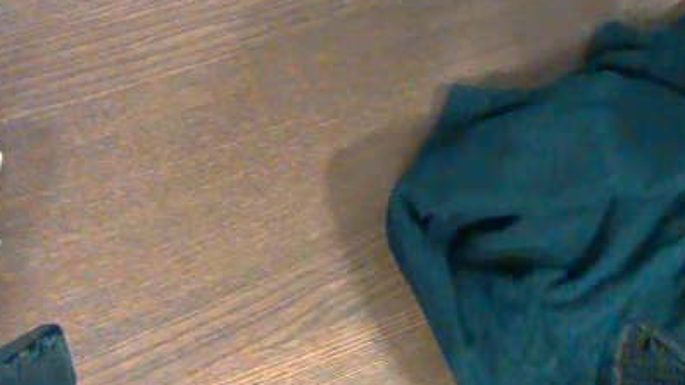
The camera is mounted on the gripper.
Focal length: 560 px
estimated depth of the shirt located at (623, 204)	13 in.
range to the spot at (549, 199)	13 in.
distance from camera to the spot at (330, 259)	13 in.
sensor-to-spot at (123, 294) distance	12 in.
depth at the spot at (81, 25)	13 in.
